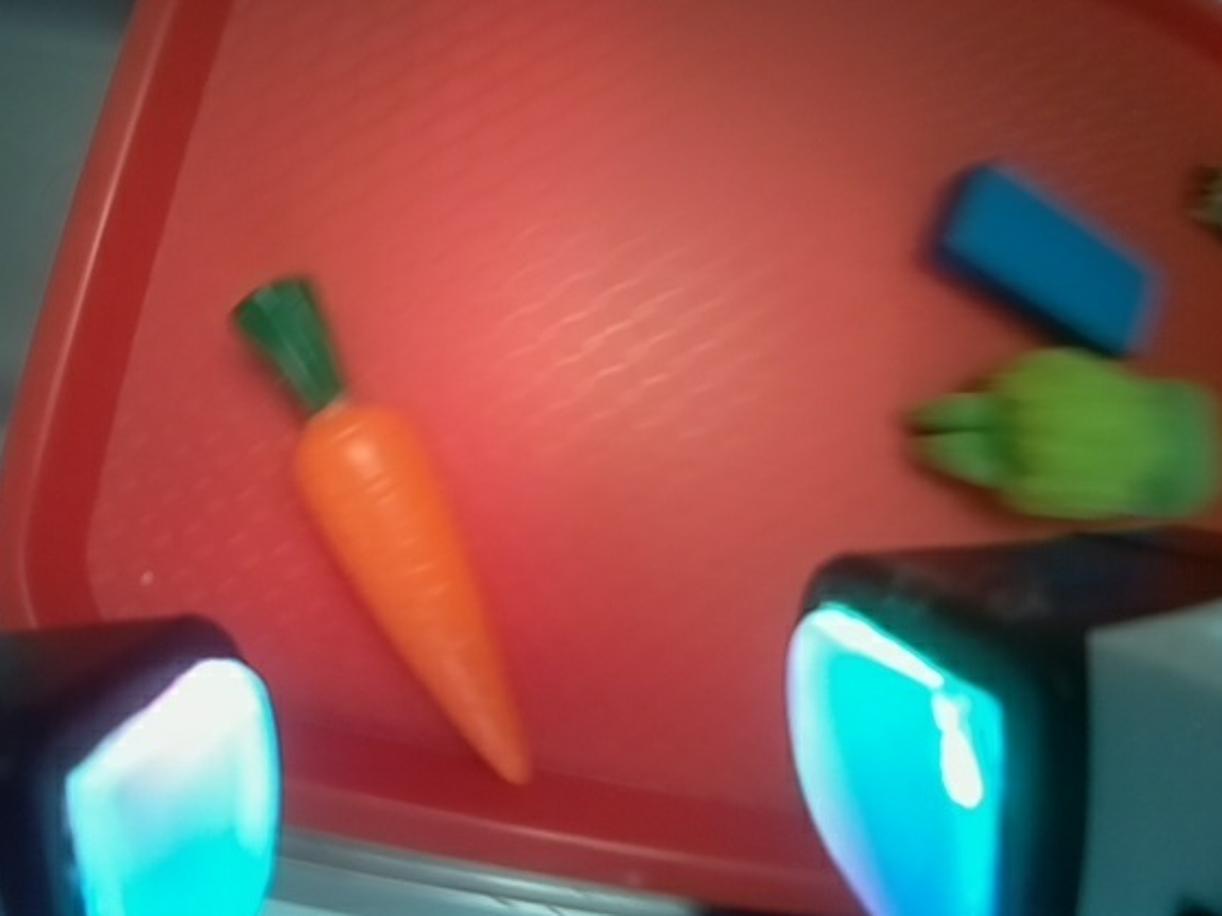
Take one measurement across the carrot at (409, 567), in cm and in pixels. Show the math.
Actual size ≈ 14.4 cm
Edge pixels: (269, 288), (517, 783)
Size in the image = √((517 - 269)² + (783 - 288)²) = 554 px
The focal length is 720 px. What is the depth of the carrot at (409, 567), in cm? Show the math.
Distance from the camera = focal length · actual size / size in the image = 720 · 14.4 / 554 = 18.7 cm
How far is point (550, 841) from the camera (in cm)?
17.0
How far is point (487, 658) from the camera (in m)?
0.182
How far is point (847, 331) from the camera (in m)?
0.210
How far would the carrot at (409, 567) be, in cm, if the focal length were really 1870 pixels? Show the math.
Distance from the camera = focal length · actual size / size in the image = 1870 · 14.4 / 554 = 48.6 cm
